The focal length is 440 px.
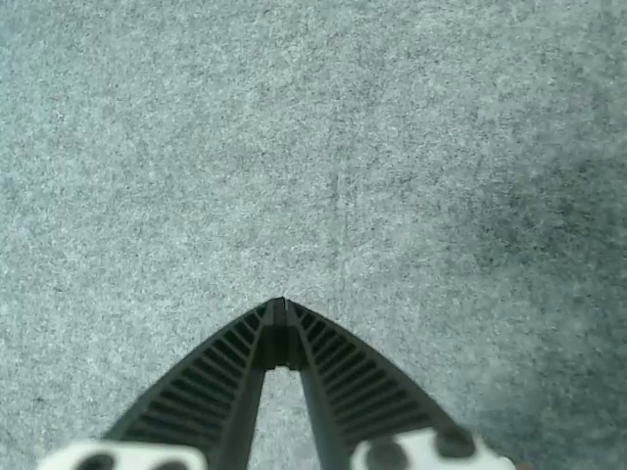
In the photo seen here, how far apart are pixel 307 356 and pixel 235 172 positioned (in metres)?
0.18

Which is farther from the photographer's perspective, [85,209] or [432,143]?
[85,209]

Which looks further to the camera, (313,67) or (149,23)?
(149,23)

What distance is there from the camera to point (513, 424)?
0.653ft

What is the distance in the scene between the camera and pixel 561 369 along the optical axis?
197 mm

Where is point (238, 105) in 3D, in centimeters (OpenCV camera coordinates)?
(-4.5, -8.0, 27.0)

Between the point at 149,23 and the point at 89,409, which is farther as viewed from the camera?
the point at 149,23

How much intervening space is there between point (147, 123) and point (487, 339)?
0.24 metres

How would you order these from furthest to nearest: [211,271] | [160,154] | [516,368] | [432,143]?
1. [160,154]
2. [211,271]
3. [432,143]
4. [516,368]

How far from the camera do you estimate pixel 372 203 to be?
234mm

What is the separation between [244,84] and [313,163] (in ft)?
0.23

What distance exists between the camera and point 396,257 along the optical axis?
22.5 centimetres

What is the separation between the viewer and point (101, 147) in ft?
0.98

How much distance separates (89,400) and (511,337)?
9.47 inches

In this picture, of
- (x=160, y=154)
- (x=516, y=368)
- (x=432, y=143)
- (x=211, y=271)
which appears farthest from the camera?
(x=160, y=154)

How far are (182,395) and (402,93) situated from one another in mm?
200

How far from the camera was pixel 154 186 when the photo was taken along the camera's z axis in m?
0.28

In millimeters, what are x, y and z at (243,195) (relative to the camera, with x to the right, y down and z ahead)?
(-40, -24, 258)

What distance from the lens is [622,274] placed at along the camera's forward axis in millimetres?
196

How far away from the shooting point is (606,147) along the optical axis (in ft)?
0.67

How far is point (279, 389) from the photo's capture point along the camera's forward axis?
0.23 meters

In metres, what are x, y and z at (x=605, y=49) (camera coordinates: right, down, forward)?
(0.140, -0.089, 0.210)

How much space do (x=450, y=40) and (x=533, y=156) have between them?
76 mm
